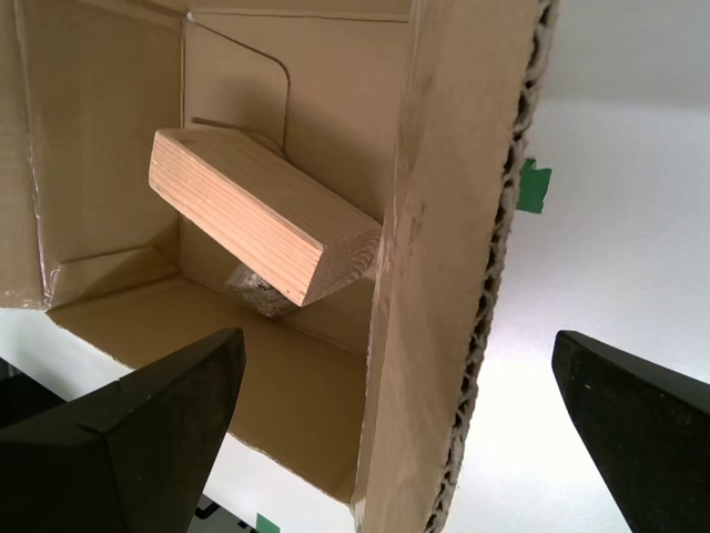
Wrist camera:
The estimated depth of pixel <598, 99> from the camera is nineteen centimetres.
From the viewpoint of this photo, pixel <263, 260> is twenty-one centimetres away.
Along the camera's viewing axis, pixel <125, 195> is twenty-nine centimetres out.
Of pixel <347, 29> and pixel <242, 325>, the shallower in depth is pixel <347, 29>.
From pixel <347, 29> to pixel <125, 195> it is eighteen centimetres.
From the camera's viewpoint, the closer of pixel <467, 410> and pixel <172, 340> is pixel <467, 410>.
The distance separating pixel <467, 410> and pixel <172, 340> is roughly twenty-four centimetres.
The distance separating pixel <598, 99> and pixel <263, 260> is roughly seventeen centimetres.
